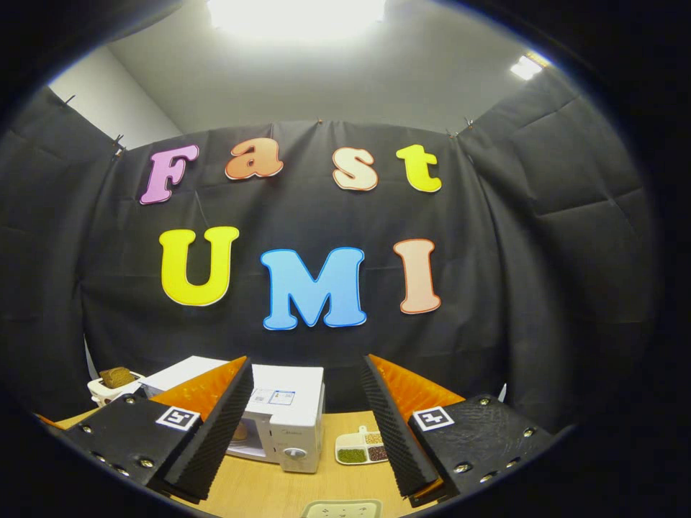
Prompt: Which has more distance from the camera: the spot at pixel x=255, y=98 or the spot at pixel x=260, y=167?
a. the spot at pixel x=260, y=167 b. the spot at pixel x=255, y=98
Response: b

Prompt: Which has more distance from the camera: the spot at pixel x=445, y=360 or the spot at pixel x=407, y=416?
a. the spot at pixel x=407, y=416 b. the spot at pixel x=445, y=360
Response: b

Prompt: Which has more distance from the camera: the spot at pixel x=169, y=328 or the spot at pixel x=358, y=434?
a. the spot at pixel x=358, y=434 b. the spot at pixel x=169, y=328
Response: b

